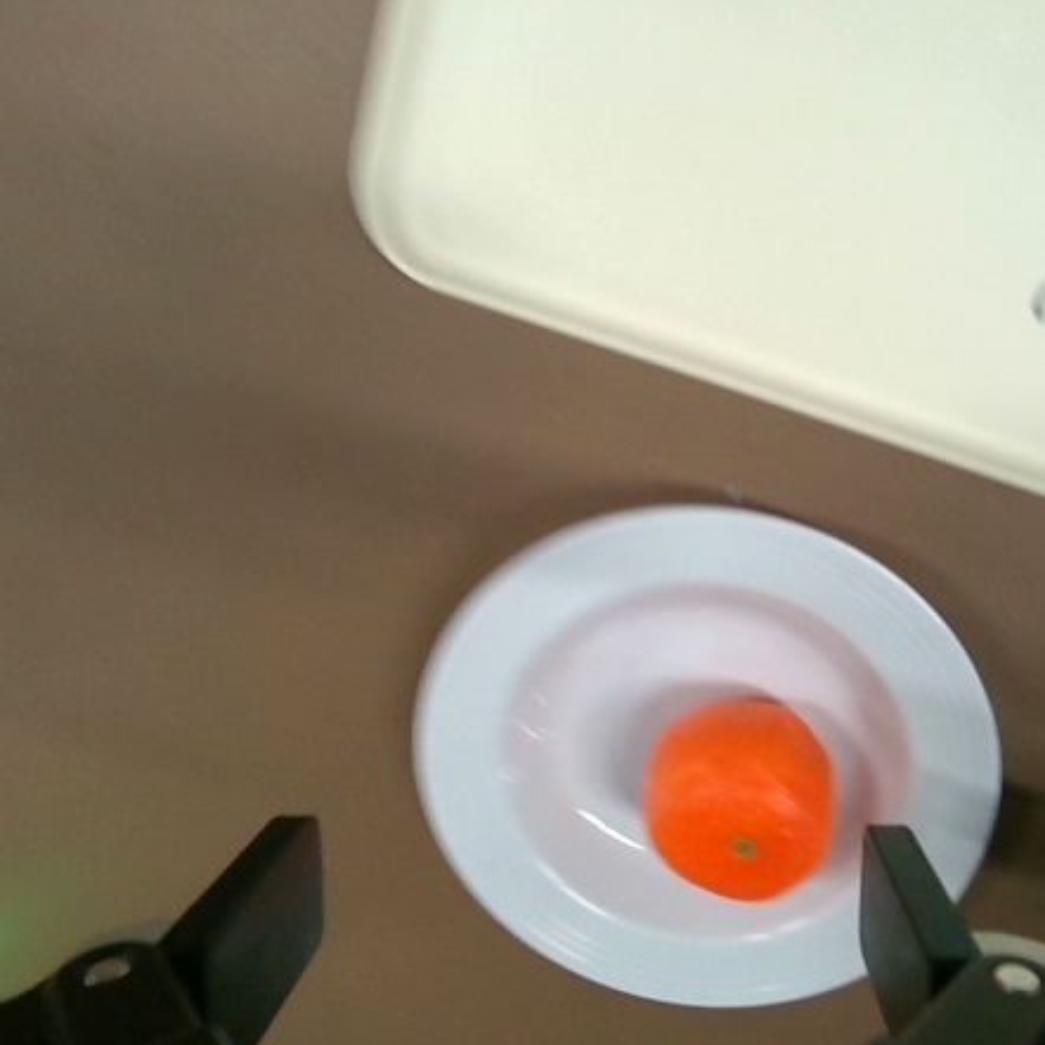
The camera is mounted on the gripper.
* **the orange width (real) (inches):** 3
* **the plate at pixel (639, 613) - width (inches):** 9
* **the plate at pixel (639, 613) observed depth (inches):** 14
